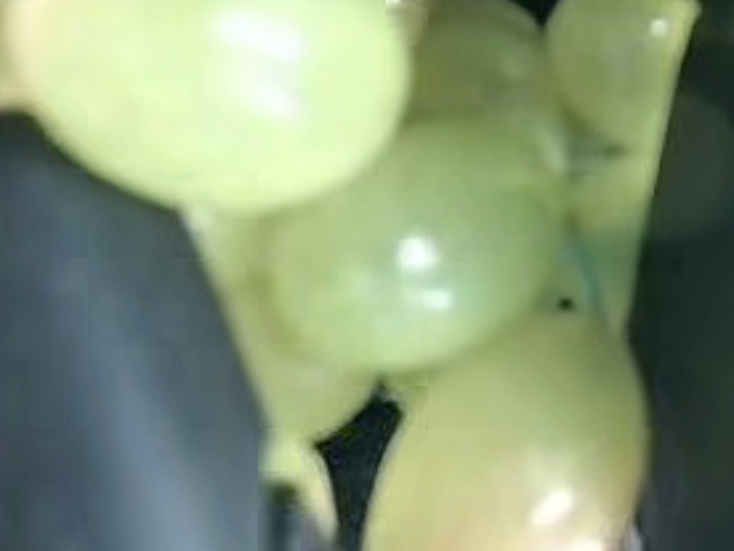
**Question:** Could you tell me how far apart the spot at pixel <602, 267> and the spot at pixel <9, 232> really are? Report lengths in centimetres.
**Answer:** 5.2 centimetres

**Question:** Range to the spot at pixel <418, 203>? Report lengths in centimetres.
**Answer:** 7.6 centimetres

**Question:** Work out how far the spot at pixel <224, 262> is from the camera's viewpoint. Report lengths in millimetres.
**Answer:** 78 millimetres

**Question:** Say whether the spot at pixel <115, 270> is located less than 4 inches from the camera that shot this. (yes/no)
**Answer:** Yes

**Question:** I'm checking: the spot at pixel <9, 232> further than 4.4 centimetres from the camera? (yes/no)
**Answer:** Yes

